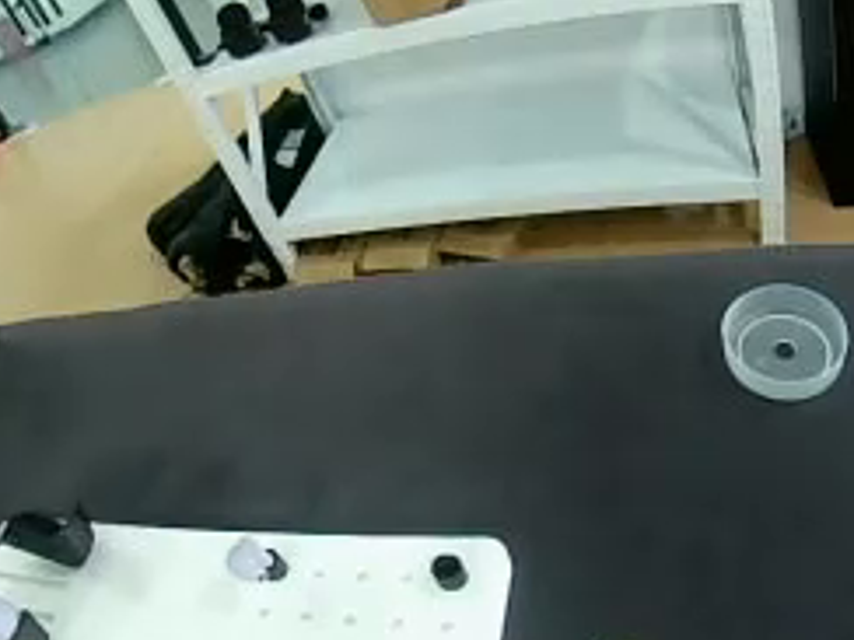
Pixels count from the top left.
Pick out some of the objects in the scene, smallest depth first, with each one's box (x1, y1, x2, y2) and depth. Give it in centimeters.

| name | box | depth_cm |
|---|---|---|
| cardboard box | [438, 217, 525, 262] | 156.3 |
| white metal shelf | [284, 80, 763, 245] | 166.9 |
| cardboard box | [357, 227, 438, 276] | 168.5 |
| cardboard box | [294, 238, 360, 283] | 174.8 |
| black backpack | [147, 91, 326, 294] | 180.6 |

